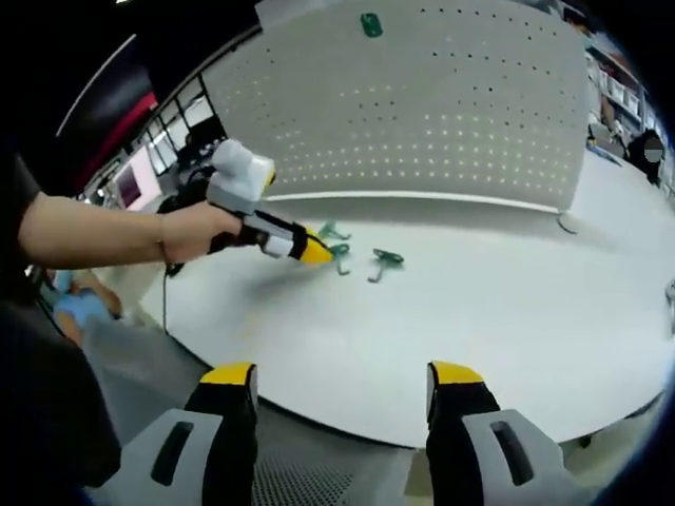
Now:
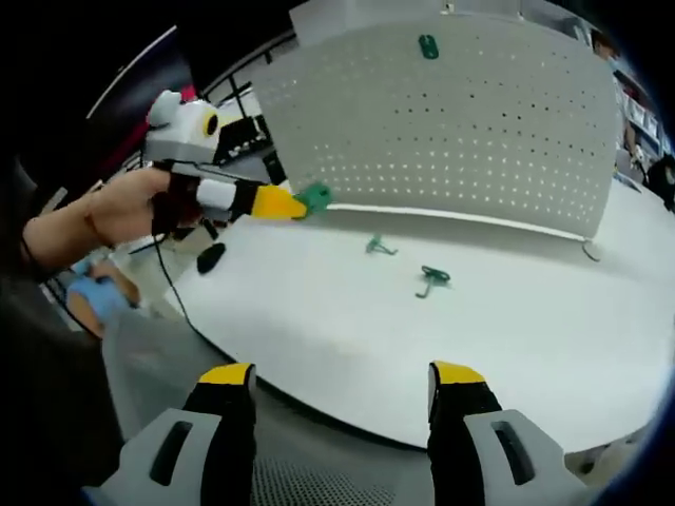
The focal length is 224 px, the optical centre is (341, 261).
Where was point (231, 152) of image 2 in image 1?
[202, 151]
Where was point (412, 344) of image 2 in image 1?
[364, 331]
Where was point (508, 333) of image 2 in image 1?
[470, 315]
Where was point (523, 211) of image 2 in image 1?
[487, 184]
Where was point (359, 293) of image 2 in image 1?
[311, 282]
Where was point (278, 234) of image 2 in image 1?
hidden
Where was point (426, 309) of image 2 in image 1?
[379, 294]
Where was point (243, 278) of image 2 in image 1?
[208, 277]
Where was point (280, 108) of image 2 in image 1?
[231, 105]
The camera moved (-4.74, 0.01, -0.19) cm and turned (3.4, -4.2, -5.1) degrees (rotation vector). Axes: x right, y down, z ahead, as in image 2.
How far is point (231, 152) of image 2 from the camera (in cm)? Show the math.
In image 1: (202, 151)
Lens distortion: too large to triangulate
Depth by eye ≈ 244.5 cm
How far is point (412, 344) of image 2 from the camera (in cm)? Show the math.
In image 1: (364, 331)
Lens distortion: too large to triangulate
Depth by eye ≈ 23.9 cm
